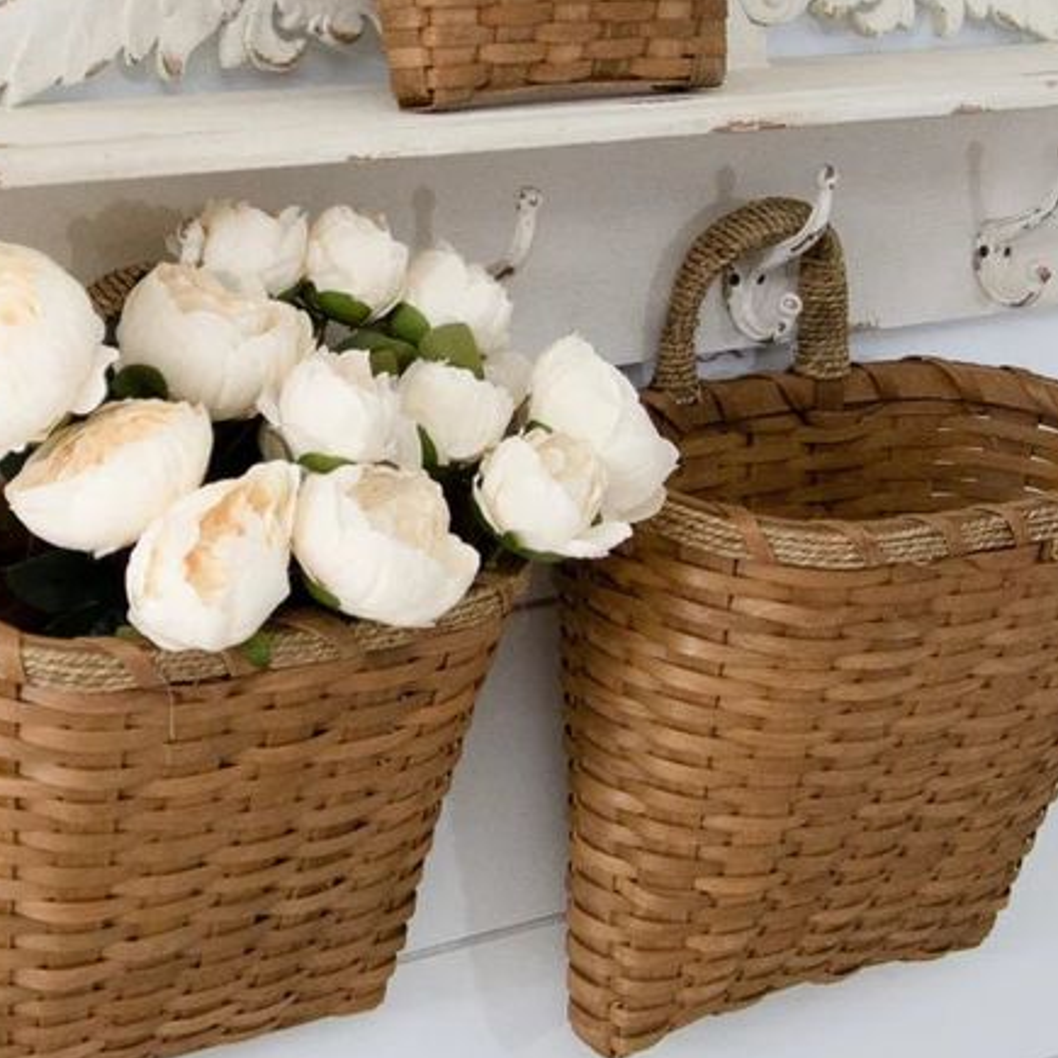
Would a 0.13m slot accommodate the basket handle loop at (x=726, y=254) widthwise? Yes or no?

Yes.

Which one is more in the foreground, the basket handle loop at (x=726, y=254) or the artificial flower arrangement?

The artificial flower arrangement.

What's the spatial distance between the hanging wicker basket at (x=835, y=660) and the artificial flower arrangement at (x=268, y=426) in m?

0.31m.

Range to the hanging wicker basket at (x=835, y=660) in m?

1.67m.

